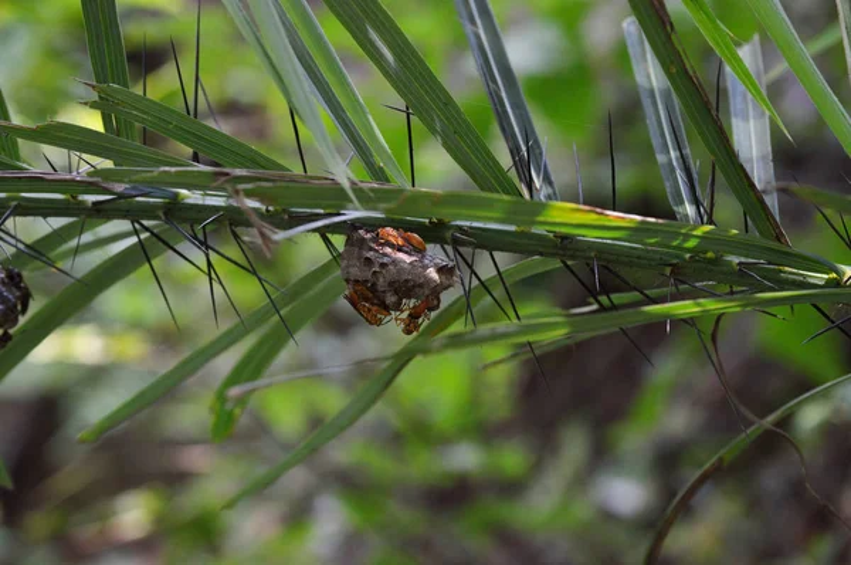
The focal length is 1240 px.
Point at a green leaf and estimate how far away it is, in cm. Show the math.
Position in the image: (512, 220)
Endpoints: (104, 169), (841, 271)
Apparent size = √((841 - 104)² + (271 - 169)²) = 744 px
Real size ≈ 24.2 cm
Depth = focal length · real size / apparent size = 1240 · 24.2 / 744 = 40.3 cm
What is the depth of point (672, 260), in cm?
43.9
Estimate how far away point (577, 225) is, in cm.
40.0
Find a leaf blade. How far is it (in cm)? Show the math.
Position in the image: (202, 357)
Endpoints: (80, 439), (335, 263)
Apparent size = √((335 - 80)² + (439 - 263)²) = 310 px
Real size ≈ 12.8 cm
Depth = focal length · real size / apparent size = 1240 · 12.8 / 310 = 51.2 cm
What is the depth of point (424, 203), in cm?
38.9
